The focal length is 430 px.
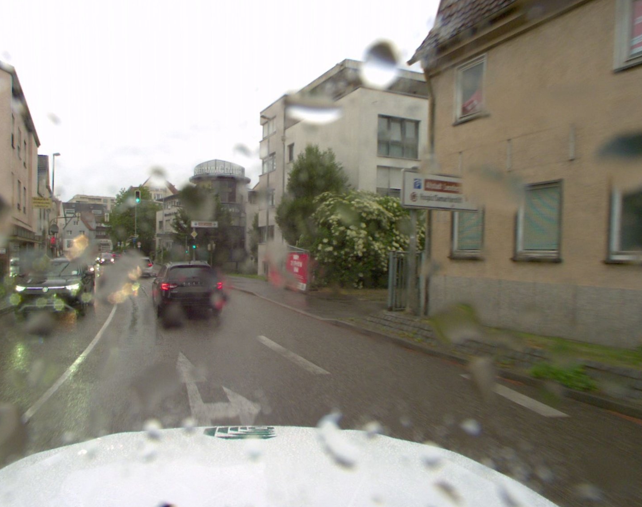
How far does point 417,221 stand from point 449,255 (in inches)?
419

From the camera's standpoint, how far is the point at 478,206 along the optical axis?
10.3 m

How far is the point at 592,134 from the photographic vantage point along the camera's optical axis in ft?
29.0

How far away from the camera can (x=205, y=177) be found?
59117 millimetres

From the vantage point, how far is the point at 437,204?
31.6ft

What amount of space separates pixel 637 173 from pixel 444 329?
13.1 ft

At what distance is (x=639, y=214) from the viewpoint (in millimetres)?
9215

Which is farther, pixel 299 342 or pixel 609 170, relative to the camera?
pixel 609 170

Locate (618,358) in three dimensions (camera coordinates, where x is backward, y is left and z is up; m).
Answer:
(-6.04, -3.44, -1.25)

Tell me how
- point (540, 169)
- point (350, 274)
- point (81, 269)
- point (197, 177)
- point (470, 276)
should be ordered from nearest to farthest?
point (540, 169)
point (470, 276)
point (81, 269)
point (350, 274)
point (197, 177)

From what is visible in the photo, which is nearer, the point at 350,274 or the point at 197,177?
the point at 350,274

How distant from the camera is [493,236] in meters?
10.4

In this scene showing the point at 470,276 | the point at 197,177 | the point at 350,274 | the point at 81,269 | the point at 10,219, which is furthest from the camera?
the point at 197,177

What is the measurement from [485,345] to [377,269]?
14621mm

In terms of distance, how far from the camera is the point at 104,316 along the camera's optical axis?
1099 cm

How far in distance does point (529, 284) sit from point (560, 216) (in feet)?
4.60

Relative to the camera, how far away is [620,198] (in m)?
8.56

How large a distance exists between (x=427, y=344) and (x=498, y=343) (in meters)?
1.14

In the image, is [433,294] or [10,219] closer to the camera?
[433,294]

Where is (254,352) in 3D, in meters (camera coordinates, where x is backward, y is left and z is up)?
(-7.07, 1.13, -1.62)

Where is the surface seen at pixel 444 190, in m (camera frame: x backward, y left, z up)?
(-9.75, -2.42, 1.29)

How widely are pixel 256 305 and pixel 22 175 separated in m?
17.4

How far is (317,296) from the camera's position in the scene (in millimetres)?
17968
